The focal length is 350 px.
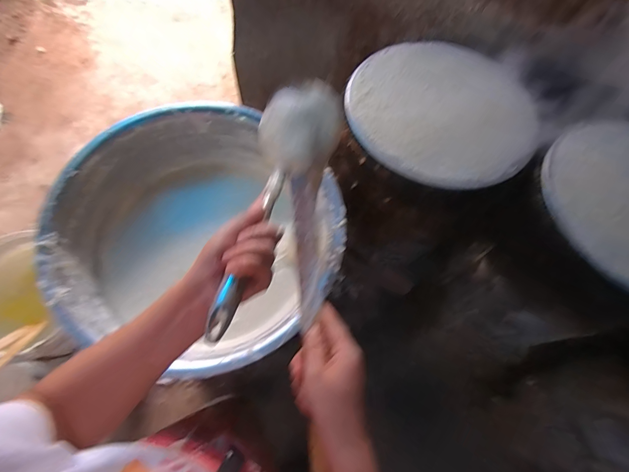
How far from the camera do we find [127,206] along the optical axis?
31.29 inches

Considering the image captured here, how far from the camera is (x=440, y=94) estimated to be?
0.68 metres

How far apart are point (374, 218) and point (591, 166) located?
0.41 metres

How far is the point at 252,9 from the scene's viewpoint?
0.83 m

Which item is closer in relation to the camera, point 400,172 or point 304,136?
point 304,136

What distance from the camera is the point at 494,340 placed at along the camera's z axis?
0.91 m

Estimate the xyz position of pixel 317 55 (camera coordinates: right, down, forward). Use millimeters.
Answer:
(9, -564, 1077)

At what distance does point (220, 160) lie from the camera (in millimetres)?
819

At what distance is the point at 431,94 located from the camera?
680 millimetres

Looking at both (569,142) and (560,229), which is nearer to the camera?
(560,229)

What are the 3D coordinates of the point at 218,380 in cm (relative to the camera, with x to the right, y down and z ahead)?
(-35.1, 52.8, 126.6)

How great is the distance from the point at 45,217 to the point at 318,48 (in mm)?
855

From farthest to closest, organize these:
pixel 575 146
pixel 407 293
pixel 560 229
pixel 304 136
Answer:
pixel 407 293 > pixel 575 146 > pixel 560 229 > pixel 304 136

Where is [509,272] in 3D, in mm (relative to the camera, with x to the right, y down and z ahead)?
(426, 80, 755)

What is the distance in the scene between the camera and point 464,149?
62.6cm

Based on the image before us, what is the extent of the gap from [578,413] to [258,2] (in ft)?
4.19

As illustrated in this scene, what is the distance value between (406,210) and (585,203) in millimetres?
305

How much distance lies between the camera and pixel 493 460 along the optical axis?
116.8cm

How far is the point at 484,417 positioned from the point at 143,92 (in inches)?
84.85

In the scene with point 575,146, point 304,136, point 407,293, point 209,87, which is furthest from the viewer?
point 209,87

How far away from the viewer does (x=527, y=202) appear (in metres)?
0.66

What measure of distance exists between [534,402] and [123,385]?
1.11 meters

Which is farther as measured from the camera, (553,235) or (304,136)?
(553,235)
